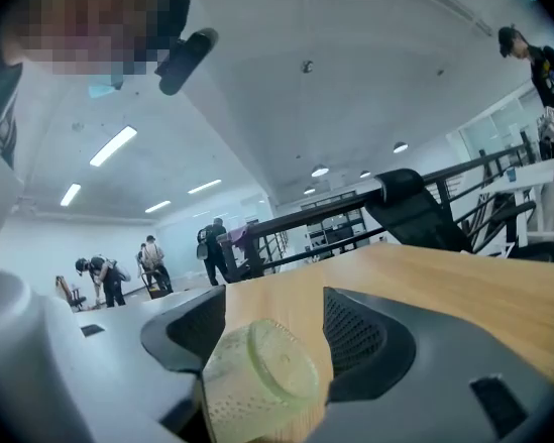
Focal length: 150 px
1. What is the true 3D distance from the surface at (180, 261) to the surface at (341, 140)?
7.53 m
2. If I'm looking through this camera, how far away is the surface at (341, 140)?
4.44 m
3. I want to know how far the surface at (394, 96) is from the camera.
2.55 m
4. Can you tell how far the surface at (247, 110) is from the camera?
2.66 m
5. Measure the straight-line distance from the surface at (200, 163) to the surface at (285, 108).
3.03 m
